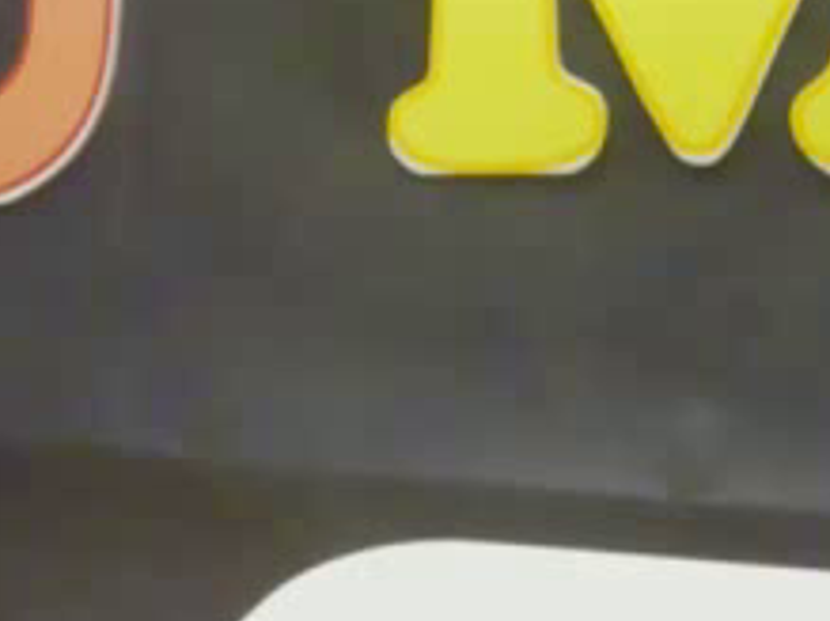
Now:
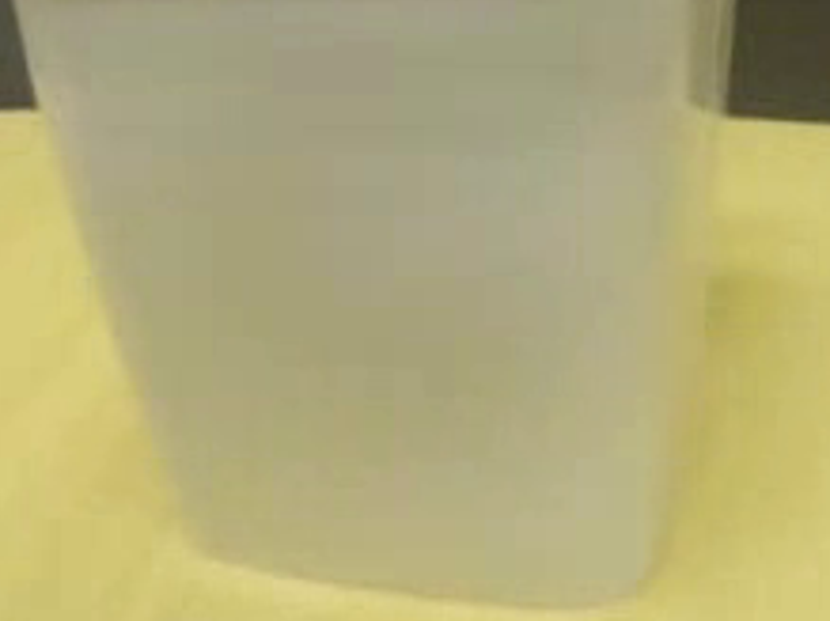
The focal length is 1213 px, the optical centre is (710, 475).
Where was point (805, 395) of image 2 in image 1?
out of view
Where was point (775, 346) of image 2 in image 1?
out of view
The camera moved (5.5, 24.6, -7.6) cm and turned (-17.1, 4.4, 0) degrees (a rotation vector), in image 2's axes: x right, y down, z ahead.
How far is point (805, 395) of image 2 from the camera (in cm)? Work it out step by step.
Same point in image 1: out of view, so can't triangulate
Estimated depth ~ 50.6 cm
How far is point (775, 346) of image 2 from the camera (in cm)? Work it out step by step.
Same point in image 1: out of view, so can't triangulate
Estimated depth ~ 53.5 cm
